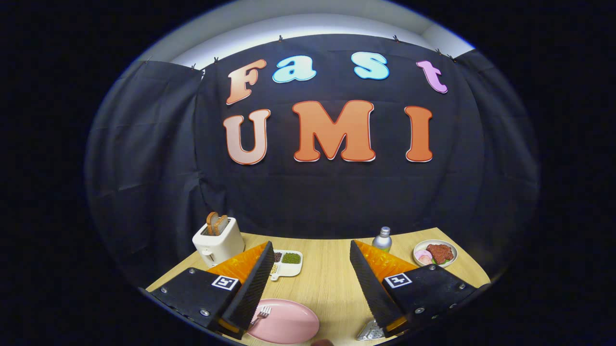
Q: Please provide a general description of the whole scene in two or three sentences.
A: A light wooden table is set with a toaster containing bread, a divided tray, a bottle and dishes. Behind it hangs a dark curtain decorated with large coloured letters. Two gripper fingers with orange inner parts extend into view from below.
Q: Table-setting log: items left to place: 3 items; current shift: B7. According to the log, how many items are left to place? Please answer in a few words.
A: 3 items.
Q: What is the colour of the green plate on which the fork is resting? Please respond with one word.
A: Pink.
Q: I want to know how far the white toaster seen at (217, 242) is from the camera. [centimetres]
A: 37.0 centimetres.
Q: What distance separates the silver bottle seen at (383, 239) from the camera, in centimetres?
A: 38.7 centimetres.
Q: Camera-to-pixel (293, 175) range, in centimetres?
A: 72.1 centimetres.
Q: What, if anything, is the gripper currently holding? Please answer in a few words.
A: Nothing; its jaws are empty.
